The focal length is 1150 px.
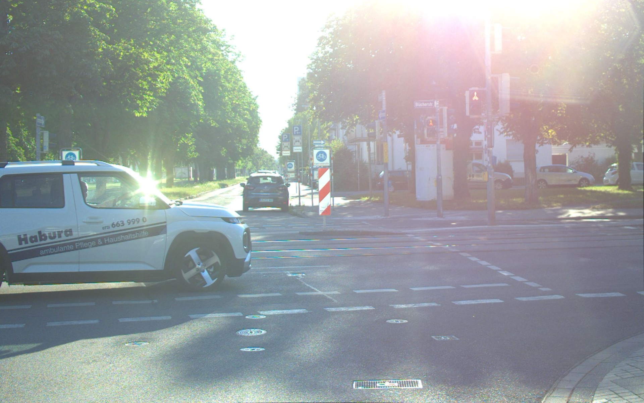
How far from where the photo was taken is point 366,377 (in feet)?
27.9

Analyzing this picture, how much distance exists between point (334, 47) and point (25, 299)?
4458 cm

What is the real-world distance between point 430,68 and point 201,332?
28314 millimetres

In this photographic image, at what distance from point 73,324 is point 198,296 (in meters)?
2.24

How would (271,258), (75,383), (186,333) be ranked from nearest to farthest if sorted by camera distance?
(75,383)
(186,333)
(271,258)

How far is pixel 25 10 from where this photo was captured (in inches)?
1610

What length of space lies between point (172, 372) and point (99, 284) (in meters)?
5.02

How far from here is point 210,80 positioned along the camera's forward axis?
7995 cm

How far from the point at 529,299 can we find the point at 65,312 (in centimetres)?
500

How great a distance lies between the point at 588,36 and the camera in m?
35.9

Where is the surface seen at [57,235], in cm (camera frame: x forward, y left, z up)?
(1323, 302, -43)

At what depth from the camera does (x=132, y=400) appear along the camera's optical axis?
7755mm

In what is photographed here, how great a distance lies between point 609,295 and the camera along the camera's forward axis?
12.8m

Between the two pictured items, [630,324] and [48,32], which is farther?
[48,32]

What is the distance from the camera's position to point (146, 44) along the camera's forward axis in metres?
44.8

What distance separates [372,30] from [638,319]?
3304cm

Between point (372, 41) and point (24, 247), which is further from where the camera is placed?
point (372, 41)

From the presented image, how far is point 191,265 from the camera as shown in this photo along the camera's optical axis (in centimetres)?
1357

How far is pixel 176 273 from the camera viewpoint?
13546 millimetres

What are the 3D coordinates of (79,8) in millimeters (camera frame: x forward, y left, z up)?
(37847, 7895, 6180)

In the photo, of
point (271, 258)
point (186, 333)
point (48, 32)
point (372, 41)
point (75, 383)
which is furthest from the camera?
point (372, 41)

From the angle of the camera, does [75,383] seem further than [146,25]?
No

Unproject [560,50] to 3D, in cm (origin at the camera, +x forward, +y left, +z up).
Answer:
(3192, -668, 404)
